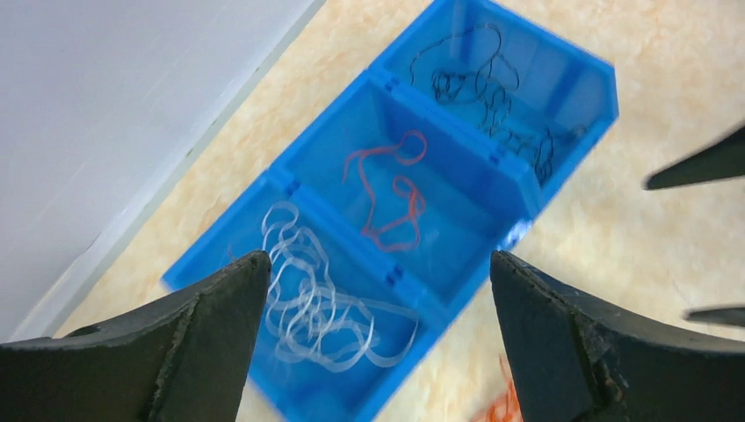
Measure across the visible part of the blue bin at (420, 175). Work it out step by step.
Physical span: about 24.3 cm
Edges: (318, 116), (485, 278)
Apparent span = sqrt((485 - 318)^2 + (278 - 116)^2) = 233 px
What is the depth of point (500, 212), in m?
0.431
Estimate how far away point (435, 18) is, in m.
0.433
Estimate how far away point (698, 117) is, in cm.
46.8
